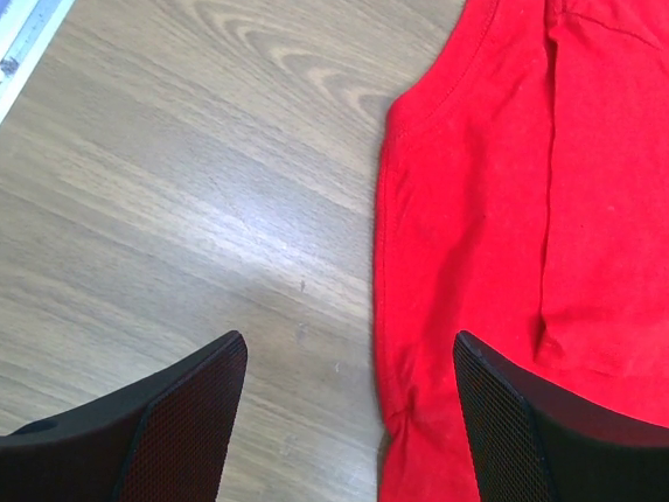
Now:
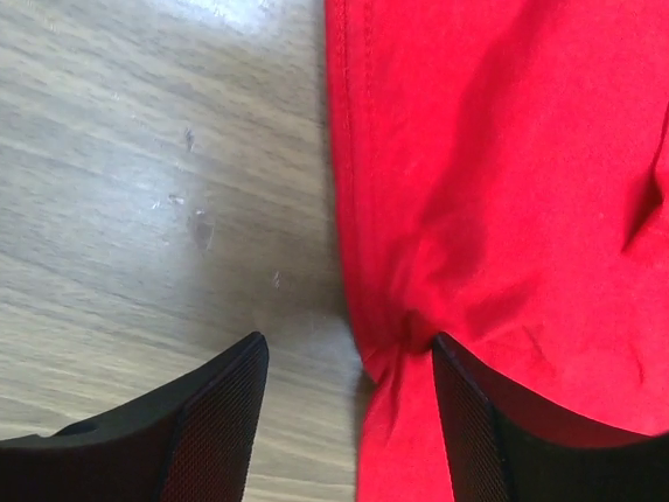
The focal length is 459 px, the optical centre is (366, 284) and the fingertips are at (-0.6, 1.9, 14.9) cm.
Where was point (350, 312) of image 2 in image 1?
[379, 387]
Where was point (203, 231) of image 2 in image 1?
[300, 335]
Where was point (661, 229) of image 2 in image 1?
[549, 342]
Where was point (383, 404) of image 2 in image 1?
[396, 454]
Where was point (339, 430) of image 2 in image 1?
[367, 482]
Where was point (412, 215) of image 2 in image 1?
[415, 330]
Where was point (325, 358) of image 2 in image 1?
[361, 423]
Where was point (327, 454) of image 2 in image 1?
out of view
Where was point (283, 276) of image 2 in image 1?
[341, 365]
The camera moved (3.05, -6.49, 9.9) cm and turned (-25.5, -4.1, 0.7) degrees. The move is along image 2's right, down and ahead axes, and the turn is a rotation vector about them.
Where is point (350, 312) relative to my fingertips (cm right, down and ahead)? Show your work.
Same point in image 1: (379, 387)
Lens distortion: small
Without the rotation = (379, 387) rotated by (25.5, 4.1, -0.7) degrees = (413, 179)
Parallax in y = 179 - 312 = -133 px
Pixels from centre = 179 - 284 = -105 px
Depth = (focal length × move down - pixels from centre × move ahead) / parallax = (459 × (-6.49) - (-105) × 9.9) / (-133) = (-2978.91 - (-1039.5)) / (-133) = -1939.41 / (-133) = 14.6 cm
Right of the camera = (x - centre x) × depth / focal length = (350 - 366) × 14.6 / 459 = -0.5 cm
Down from the camera = (y - centre y) × depth / focal length = (312 - 284) × 14.6 / 459 = 0.9 cm
From the fingertips = (right, down, depth) - fingertips = (-0.5, 0.9, 14.6) - (-0.6, 1.9, 14.9) = (0.1, -1.0, -0.3) cm
Between the fingers? maybe
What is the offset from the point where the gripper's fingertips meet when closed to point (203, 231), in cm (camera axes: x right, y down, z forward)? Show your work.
Same point in image 1: (300, 335)
Lens distortion: small
Without the rotation = (300, 335) rotated by (25.5, 4.1, -0.7) degrees = (331, 126)
Parallax in x = 331 - 203 = 128 px
Pixels from centre = 331 - 366 = -35 px
Depth = (focal length × move right - pixels from centre × move ahead) / parallax = (459 × 3.05 - (-35) × 9.9) / 128 = (1399.95 - (-346.5)) / 128 = 1746.45 / 128 = 13.6 cm
Right of the camera = (x - centre x) × depth / focal length = (203 - 366) × 13.6 / 459 = -4.8 cm
Down from the camera = (y - centre y) × depth / focal length = (231 - 284) × 13.6 / 459 = -1.6 cm
From the fingertips = (right, down, depth) - fingertips = (-4.8, -1.6, 13.6) - (-0.6, 1.9, 14.9) = (-4.2, -3.5, -1.3) cm
Between the fingers? no
